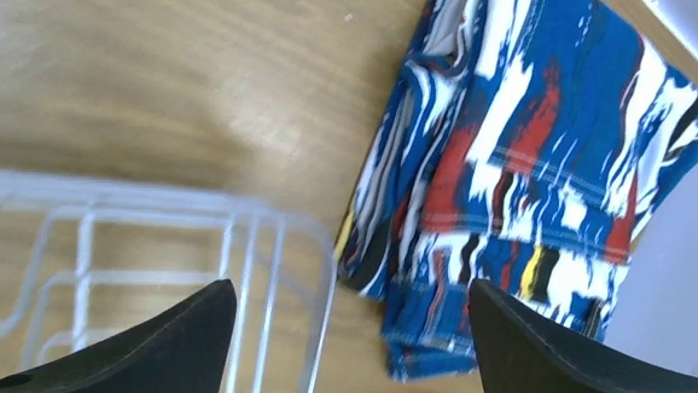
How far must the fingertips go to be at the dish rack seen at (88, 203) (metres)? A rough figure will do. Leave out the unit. 0.15
